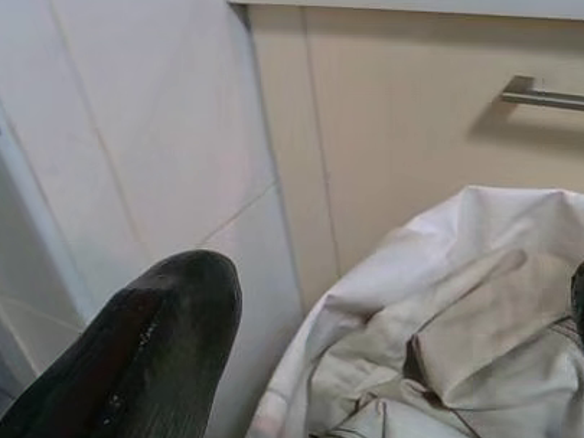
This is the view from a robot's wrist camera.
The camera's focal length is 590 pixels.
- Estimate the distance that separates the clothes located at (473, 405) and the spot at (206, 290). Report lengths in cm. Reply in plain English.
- Close to 25.3cm.
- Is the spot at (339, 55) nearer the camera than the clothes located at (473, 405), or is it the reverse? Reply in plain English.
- That would be the clothes located at (473, 405).
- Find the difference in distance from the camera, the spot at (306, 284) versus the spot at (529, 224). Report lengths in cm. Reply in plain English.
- Just about 27.8cm.
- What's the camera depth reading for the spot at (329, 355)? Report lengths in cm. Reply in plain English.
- The camera is 34.1cm from the spot at (329, 355).
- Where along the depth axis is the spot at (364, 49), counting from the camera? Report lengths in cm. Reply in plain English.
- That's 44.5cm.
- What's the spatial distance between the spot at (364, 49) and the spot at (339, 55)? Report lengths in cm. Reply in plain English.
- It's about 2.4cm.
